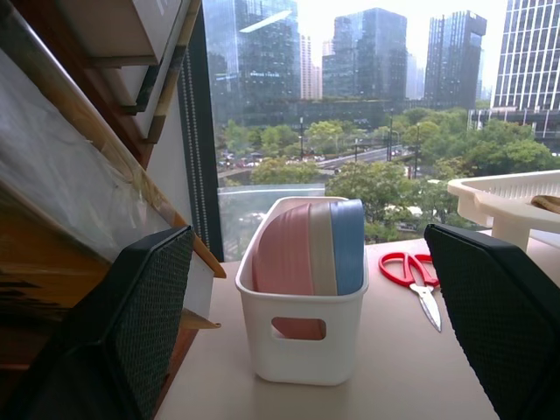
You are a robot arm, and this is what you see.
Q1. Depth estimate for the spot at (254, 274), please.
A1. 29.2 cm

Q2. Report the depth value at the spot at (119, 206).
A2. 9.4 cm

Q3. please estimate depth for the spot at (460, 238)
A3. 8.5 cm

